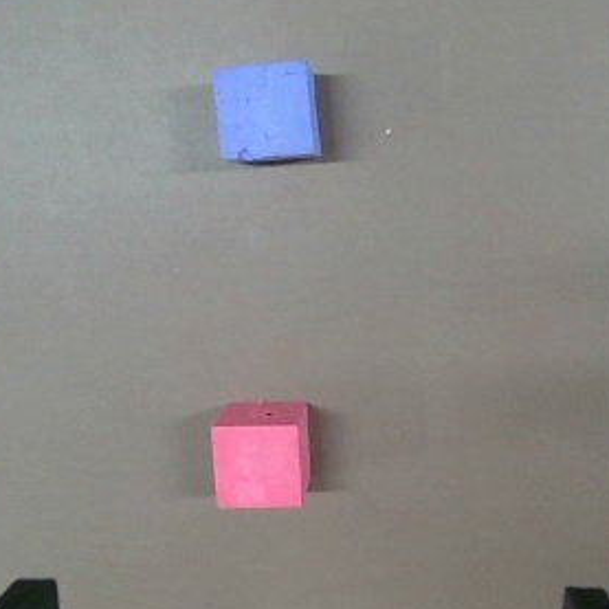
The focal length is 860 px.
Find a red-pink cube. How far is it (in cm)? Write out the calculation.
Pixel: (260, 454)
Edges: (261, 403), (261, 508)
Size in the image = 508 - 403 = 105 px
Physical size ≈ 7.6 cm
Distance from the camera = focal length · physical size / size in the image = 860 · 7.6 / 105 = 62.2 cm
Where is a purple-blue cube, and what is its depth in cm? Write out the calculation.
Pixel: (269, 111)
Edges: (215, 118), (318, 108)
Size in the image = √((318 - 215)² + (118 - 108)²) = 103 px
Physical size ≈ 6.7 cm
Distance from the camera = focal length · physical size / size in the image = 860 · 6.7 / 103 = 55.9 cm
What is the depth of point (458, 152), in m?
0.61
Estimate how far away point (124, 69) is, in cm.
60.5
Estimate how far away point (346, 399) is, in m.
0.64
